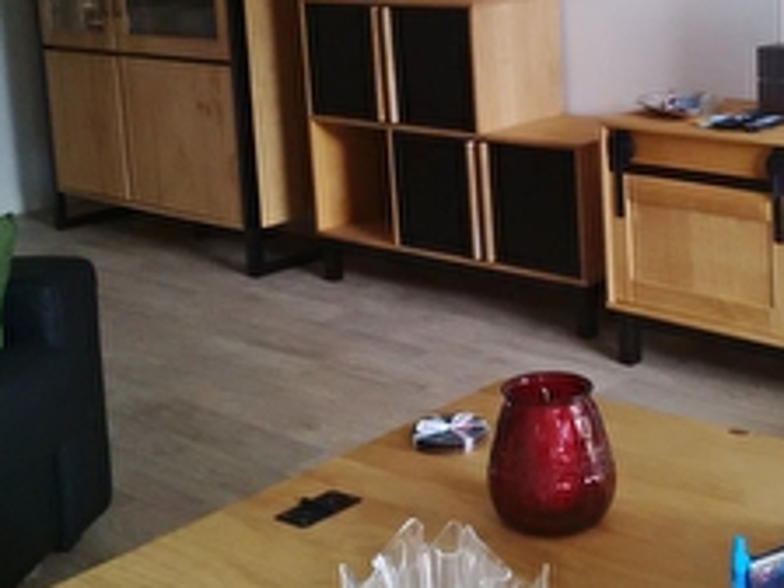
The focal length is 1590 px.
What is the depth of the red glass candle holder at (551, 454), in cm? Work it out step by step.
Endpoints: (551, 371), (551, 537)
Actual size ≈ 17.4 cm
Apparent size = 537 - 371 = 166 px
Distance from the camera = focal length · actual size / apparent size = 1590 · 17.4 / 166 = 166.7 cm
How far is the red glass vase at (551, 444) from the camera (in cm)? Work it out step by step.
Endpoints: (551, 370), (551, 537)
Actual size ≈ 17.4 cm
Apparent size = 537 - 370 = 167 px
Distance from the camera = focal length · actual size / apparent size = 1590 · 17.4 / 167 = 165.7 cm
